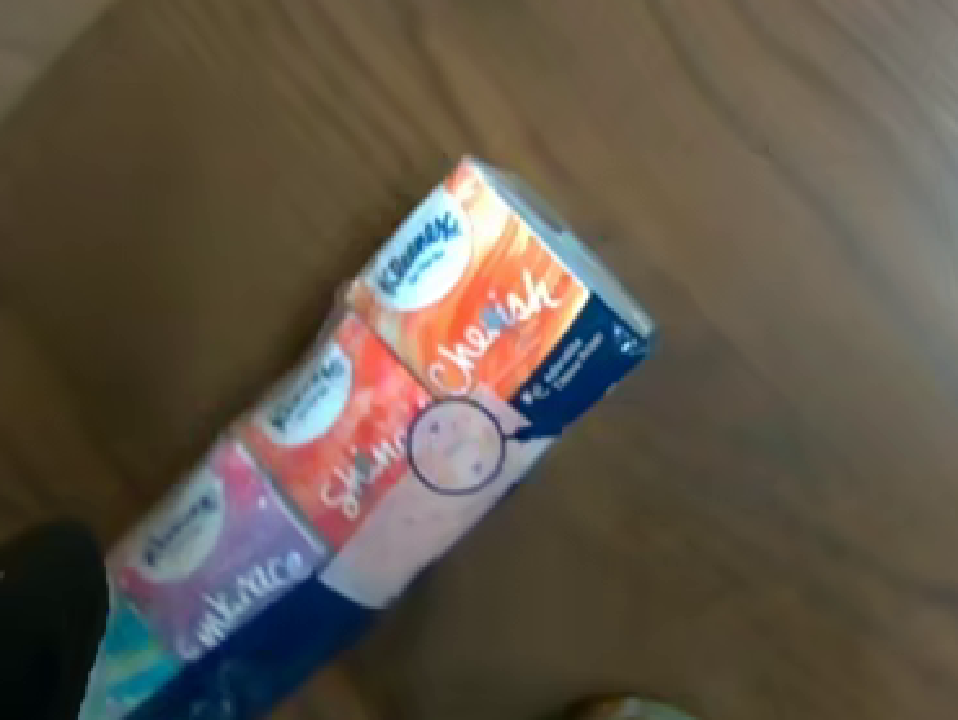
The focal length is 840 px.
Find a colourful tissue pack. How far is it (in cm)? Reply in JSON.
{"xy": [490, 330], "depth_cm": 23.1}
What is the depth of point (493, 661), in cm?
29.1
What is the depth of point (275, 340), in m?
0.299
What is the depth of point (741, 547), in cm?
27.7
